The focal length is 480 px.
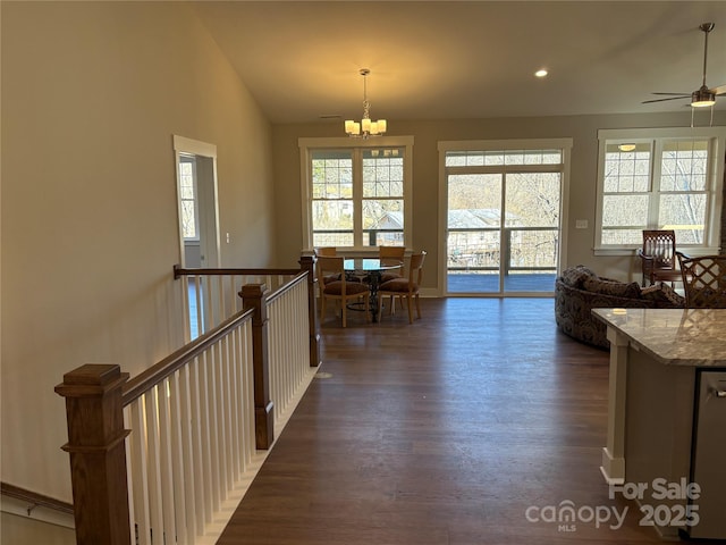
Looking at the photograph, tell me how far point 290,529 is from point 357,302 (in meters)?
4.95

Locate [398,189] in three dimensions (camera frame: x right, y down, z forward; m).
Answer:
(0.56, -1.31, 7.60)

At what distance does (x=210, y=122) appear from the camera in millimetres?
5184

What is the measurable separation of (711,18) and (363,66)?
352 cm

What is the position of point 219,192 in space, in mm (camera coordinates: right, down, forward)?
(-1607, -896, 5410)

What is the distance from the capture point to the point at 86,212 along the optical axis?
3217mm

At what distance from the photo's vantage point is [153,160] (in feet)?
13.4

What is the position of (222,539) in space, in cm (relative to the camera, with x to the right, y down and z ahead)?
(-62, 118, 213)

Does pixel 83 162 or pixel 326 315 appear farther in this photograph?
pixel 326 315

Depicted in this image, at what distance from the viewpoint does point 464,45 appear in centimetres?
529

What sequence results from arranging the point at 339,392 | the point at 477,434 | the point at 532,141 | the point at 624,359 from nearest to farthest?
the point at 624,359
the point at 477,434
the point at 339,392
the point at 532,141

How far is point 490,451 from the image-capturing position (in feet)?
9.27

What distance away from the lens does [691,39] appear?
5074 mm

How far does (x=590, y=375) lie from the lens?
4074mm

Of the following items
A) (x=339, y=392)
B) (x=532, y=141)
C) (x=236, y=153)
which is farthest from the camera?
(x=532, y=141)

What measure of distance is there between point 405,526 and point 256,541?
66 cm

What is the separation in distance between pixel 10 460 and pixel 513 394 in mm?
3198

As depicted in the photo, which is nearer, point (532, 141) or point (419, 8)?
point (419, 8)

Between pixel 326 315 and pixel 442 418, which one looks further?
pixel 326 315

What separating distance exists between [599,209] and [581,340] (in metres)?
3.11

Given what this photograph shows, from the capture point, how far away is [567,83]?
20.3ft

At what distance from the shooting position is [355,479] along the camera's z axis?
256 cm

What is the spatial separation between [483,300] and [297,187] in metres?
3.40
